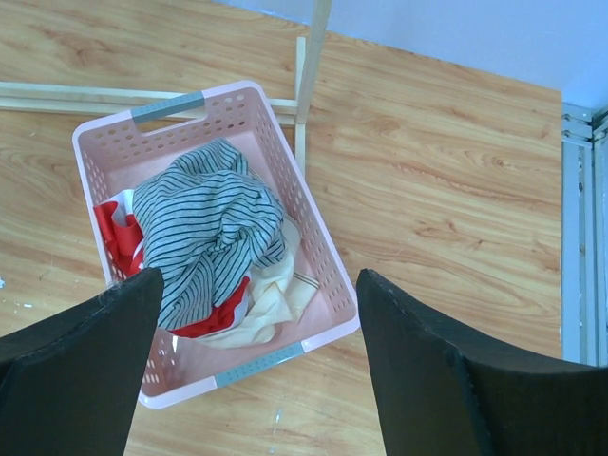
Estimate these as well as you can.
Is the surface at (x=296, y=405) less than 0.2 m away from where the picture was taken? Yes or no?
No

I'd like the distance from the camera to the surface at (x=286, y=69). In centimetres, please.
57 cm, roughly.

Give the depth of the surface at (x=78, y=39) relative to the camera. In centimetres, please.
55 cm, roughly.

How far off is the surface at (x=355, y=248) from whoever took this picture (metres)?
About 0.49 m from the camera.

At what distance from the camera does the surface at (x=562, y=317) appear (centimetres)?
Depth: 50 cm.

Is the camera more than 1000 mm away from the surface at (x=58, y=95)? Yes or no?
No

